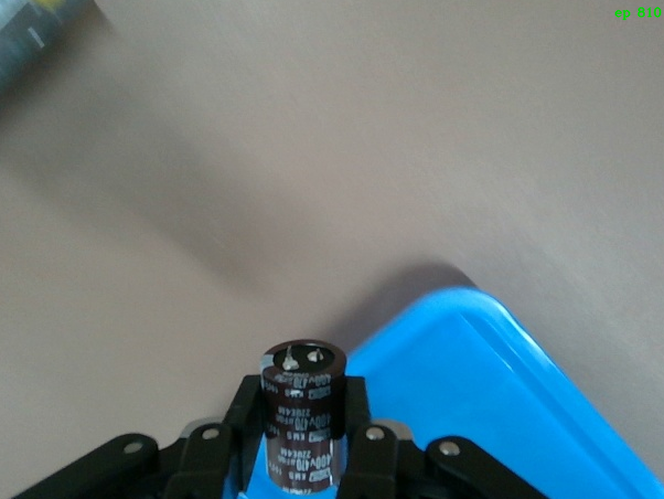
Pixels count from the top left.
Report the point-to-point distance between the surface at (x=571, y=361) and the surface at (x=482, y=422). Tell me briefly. Around 7.2 centimetres, point to point.
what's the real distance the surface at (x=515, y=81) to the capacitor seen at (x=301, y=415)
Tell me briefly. approx 21.3 centimetres
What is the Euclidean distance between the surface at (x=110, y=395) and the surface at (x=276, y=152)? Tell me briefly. It comes to 21.0 centimetres.
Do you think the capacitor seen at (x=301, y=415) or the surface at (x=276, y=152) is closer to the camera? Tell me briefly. The nearer one is the capacitor seen at (x=301, y=415).
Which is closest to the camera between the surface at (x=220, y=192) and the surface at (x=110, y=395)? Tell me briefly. The surface at (x=220, y=192) is closer.
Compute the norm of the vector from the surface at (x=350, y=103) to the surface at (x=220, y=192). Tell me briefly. About 9.5 centimetres apart.
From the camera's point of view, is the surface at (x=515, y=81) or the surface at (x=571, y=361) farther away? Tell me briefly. The surface at (x=571, y=361) is further.
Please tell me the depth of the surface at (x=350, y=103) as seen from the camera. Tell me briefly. Its depth is about 24.7 centimetres.
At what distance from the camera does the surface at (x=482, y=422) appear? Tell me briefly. Maybe 29.2 centimetres.
